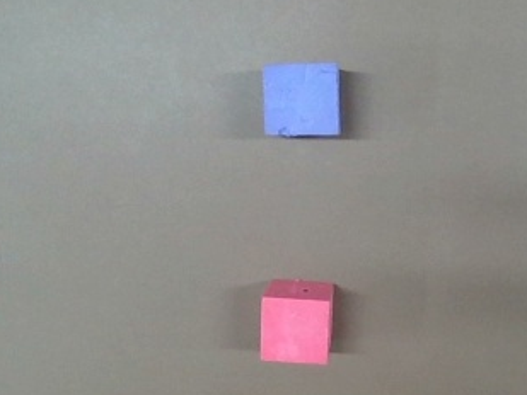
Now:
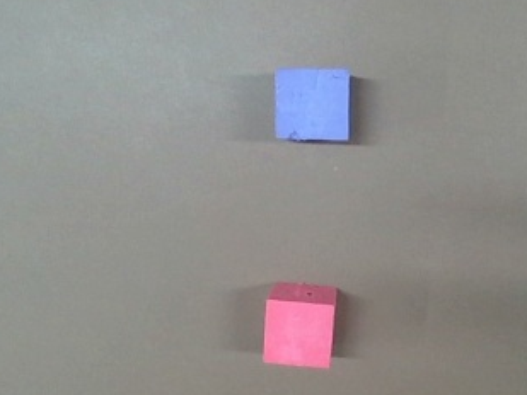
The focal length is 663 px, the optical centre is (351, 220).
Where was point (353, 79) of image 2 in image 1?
[343, 73]
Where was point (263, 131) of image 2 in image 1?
[254, 128]
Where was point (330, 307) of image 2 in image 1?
[326, 303]
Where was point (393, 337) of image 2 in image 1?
[391, 332]
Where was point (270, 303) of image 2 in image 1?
[265, 301]
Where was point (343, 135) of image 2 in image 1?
[334, 129]
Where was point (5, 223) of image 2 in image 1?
[2, 228]
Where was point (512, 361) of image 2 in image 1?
[512, 353]
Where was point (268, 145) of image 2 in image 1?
[259, 142]
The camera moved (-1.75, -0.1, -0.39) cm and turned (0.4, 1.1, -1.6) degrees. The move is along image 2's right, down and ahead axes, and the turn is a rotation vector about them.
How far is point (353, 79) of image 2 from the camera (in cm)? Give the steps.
Same point in image 1: (343, 73)
Lens distortion: small
Without the rotation = (343, 73) rotated by (-0.4, -1.1, 1.6) degrees = (334, 77)
Parallax in x = 334 − 353 = -19 px
Pixels from centre = 334 − 351 = -17 px
Depth = (focal length × move right − pixels from centre × move ahead) ÷ parallax = (663 × (-1.75) − (-17) × (-0.39)) ÷ (-19) = (-1160.25 − 6.63) ÷ (-19) = -1166.88 ÷ (-19) = 61.4 cm
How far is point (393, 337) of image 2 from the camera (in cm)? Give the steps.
Same point in image 1: (391, 332)
Lens distortion: small
Without the rotation = (391, 332) rotated by (-0.4, -1.1, 1.6) degrees = (375, 338)
Parallax in x = 375 − 393 = -18 px
Pixels from centre = 375 − 351 = 24 px
Depth = (focal length × move right − pixels from centre × move ahead) ÷ parallax = (663 × (-1.75) − 24 × (-0.39)) ÷ (-18) = (-1160.25 − (-9.36)) ÷ (-18) = -1150.89 ÷ (-18) = 63.9 cm
